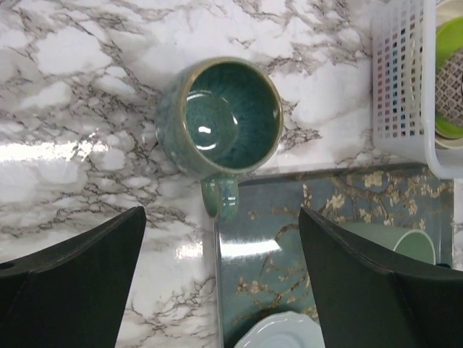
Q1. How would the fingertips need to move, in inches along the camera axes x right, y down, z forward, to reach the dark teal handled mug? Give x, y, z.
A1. (-0.3, -3.0, 5.8)

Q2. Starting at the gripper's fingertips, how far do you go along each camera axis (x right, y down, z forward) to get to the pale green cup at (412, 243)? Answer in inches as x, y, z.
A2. (8.2, 2.2, 6.5)

